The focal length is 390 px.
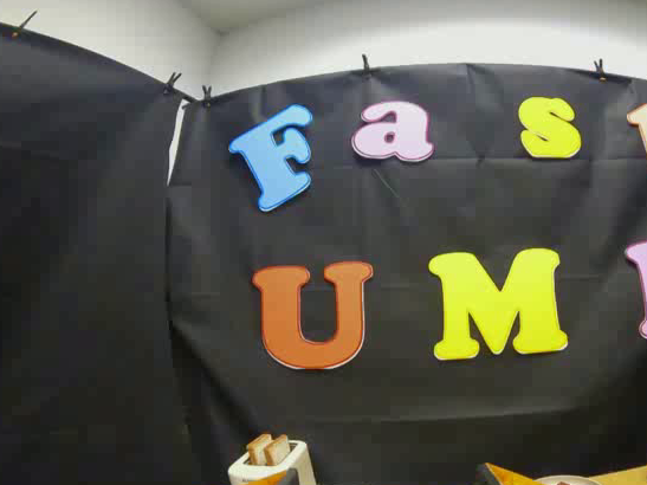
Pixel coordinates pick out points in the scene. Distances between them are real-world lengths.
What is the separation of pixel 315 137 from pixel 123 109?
22.80 inches

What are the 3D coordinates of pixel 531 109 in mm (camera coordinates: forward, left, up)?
(875, -541, 449)

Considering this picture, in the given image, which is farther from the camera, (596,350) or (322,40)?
(322,40)

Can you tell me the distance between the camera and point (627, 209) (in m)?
0.722

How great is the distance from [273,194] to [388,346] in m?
0.536

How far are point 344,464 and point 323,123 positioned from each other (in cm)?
102.0

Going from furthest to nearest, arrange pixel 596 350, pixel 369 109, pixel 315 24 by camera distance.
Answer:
pixel 315 24 > pixel 369 109 > pixel 596 350

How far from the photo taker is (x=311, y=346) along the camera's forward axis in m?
0.862

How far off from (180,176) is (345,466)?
101.0 cm

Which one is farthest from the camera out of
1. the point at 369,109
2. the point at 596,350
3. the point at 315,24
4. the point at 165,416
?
the point at 315,24

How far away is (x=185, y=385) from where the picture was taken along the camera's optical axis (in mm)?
901

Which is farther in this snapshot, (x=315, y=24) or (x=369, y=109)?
(x=315, y=24)

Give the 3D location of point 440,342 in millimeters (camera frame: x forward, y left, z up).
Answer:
(789, -261, -253)

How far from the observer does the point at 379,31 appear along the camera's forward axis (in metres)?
1.179

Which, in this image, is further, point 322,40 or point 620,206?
point 322,40

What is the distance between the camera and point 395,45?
1.111m

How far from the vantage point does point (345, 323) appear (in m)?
0.861

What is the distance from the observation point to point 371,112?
1011mm

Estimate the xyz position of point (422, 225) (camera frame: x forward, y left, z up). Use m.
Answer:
(0.885, -0.235, 0.050)

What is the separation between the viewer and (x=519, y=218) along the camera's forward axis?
818 mm

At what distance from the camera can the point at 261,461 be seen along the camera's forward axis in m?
0.589

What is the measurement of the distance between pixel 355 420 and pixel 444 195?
650mm
